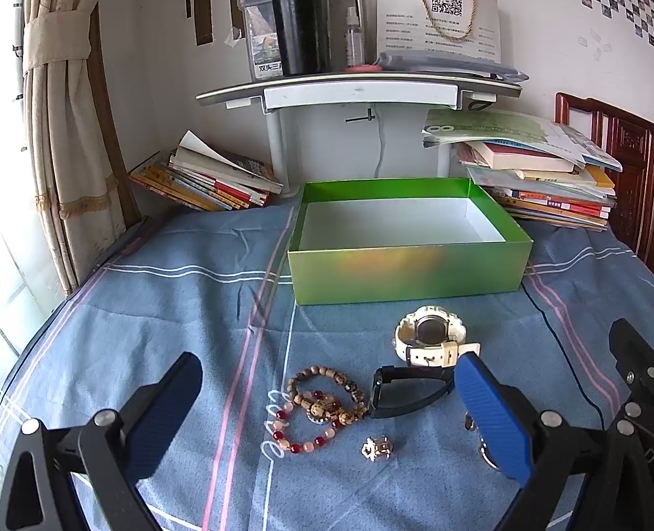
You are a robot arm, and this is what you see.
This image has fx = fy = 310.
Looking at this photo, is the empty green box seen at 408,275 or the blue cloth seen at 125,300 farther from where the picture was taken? The blue cloth is farther.
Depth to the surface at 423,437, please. Around 207 mm.
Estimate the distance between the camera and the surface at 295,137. About 645 mm from the camera.
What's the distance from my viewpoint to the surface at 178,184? About 557 mm.
